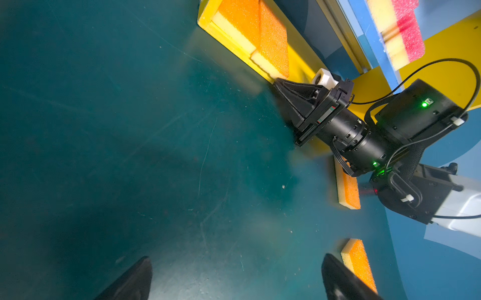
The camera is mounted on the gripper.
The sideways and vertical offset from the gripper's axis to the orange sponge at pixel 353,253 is 9.0 in to the right and 8.0 in down.
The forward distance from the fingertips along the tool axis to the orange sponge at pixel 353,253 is 6.1 in.
